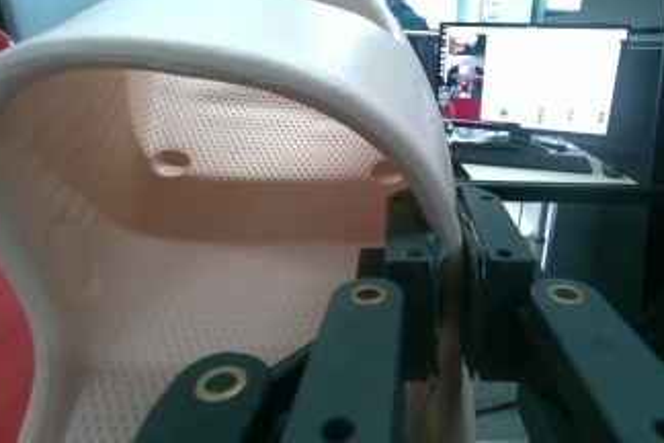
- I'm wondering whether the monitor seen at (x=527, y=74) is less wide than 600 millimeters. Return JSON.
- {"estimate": true}
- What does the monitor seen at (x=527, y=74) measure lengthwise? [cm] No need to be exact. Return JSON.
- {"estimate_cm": 58}
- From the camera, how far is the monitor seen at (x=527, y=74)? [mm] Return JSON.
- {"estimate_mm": 1516}
